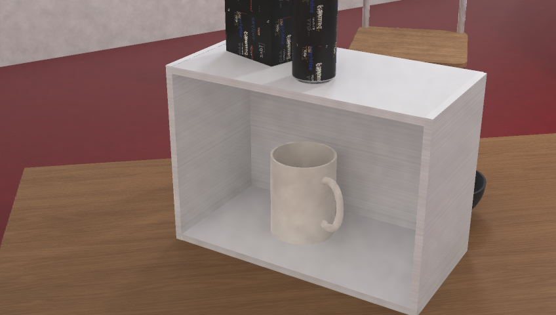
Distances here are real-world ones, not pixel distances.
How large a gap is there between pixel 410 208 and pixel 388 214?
37 mm

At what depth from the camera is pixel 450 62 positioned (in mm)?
2864

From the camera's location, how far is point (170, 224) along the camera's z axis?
1167 mm

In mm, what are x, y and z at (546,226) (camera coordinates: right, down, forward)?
(387, 100, 1160)

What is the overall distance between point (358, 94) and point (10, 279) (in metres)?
0.51

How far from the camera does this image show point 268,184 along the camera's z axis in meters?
1.24

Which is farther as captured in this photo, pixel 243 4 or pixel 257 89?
pixel 243 4

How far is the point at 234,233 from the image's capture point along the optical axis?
44.21 inches

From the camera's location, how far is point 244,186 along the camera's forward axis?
4.084 feet

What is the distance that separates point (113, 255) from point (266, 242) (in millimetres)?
209

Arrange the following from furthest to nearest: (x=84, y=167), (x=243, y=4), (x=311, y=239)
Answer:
(x=84, y=167) → (x=311, y=239) → (x=243, y=4)

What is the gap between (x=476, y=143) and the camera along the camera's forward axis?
1024 mm

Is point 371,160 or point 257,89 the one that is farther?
point 371,160

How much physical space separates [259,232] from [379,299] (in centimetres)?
22.0

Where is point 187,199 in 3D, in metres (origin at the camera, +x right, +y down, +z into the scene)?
(-0.126, 0.058, 1.116)

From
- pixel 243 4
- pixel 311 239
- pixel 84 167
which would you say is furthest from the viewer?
pixel 84 167

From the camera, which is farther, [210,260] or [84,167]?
[84,167]

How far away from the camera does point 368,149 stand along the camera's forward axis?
3.688 feet

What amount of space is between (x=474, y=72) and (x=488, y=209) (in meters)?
0.29

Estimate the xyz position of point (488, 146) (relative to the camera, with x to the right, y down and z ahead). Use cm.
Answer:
(37.4, -2.0, 142.4)

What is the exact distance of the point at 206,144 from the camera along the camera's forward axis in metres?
1.13

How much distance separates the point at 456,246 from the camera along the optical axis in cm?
104.4

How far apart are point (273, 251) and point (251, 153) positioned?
0.685 feet
